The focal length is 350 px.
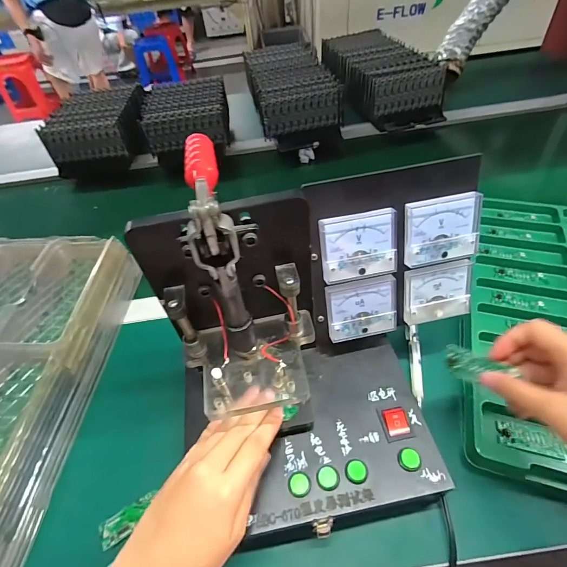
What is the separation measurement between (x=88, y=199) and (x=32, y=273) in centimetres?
37.7

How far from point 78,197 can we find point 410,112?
761 millimetres

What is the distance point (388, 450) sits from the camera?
11.65 inches

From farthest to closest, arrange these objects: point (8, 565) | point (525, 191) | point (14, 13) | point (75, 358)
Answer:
point (14, 13) → point (525, 191) → point (75, 358) → point (8, 565)

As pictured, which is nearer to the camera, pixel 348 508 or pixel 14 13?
pixel 348 508

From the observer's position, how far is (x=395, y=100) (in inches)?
29.59

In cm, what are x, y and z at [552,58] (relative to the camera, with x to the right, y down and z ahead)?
(70.2, -58.8, 90.9)

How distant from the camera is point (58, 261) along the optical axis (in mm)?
494

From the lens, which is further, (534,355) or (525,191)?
(525,191)

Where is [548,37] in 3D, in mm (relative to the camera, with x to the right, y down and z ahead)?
(747, -694, 983)

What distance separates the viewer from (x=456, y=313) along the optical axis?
34.6 centimetres

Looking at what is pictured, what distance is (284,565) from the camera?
30.7 cm

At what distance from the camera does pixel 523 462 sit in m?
0.300

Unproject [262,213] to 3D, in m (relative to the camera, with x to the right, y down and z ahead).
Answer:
(-0.014, -0.047, 0.236)

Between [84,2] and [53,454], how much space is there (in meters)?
2.649

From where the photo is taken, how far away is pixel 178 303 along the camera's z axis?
0.254 metres

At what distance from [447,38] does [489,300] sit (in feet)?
2.661

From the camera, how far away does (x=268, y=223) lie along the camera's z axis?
243mm

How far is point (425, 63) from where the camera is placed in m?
0.769

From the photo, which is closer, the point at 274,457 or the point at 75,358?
the point at 274,457

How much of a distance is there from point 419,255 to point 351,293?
6.8 cm

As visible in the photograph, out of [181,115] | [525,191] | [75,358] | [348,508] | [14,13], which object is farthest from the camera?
[14,13]

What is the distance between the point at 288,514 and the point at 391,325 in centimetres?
18.3
